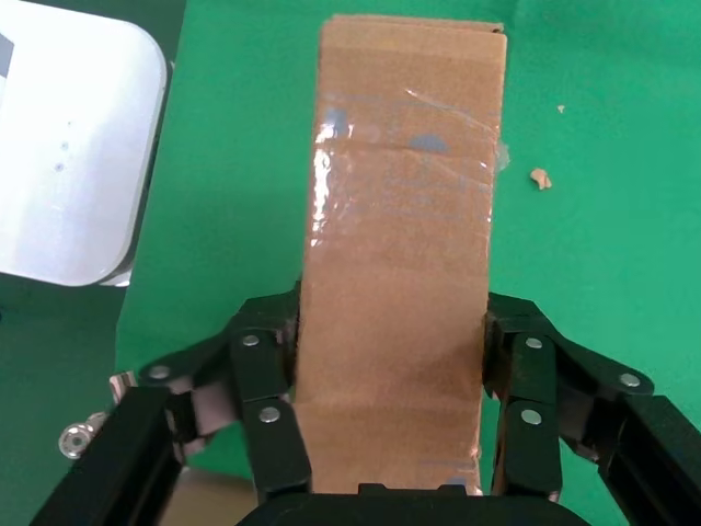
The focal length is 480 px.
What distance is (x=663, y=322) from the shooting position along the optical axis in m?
0.370

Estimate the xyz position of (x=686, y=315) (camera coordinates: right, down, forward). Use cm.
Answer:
(26.6, 4.1, 36.9)

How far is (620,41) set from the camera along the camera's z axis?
396 millimetres

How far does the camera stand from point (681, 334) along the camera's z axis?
14.50 inches

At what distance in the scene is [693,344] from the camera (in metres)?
0.367

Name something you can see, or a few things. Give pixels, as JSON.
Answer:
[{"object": "taped box", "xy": [402, 218]}]

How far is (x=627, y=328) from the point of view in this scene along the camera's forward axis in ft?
1.220

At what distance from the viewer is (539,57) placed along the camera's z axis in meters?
0.401

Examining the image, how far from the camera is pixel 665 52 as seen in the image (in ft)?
1.287

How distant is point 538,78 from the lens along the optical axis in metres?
0.400

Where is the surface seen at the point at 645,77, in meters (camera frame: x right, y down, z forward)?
(0.247, -0.155, 0.392)
